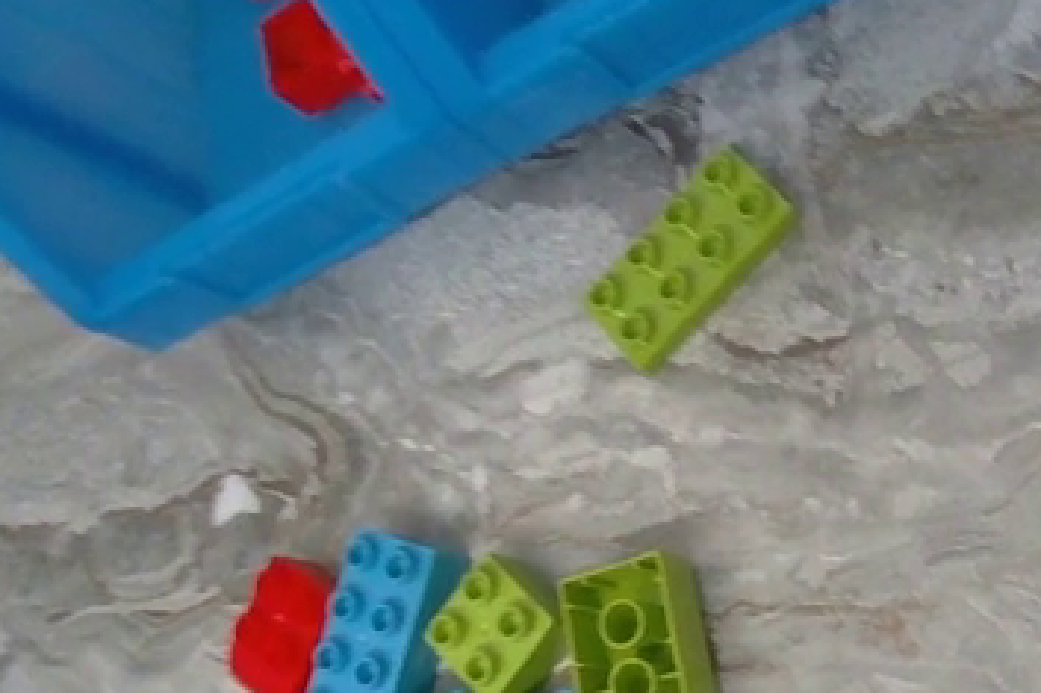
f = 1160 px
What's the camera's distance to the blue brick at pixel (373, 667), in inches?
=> 13.2 in.
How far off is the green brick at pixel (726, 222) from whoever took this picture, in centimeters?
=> 32.7 cm.
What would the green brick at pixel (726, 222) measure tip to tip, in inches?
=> 2.4 in.
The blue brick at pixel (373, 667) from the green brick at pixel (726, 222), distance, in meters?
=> 0.164 m.
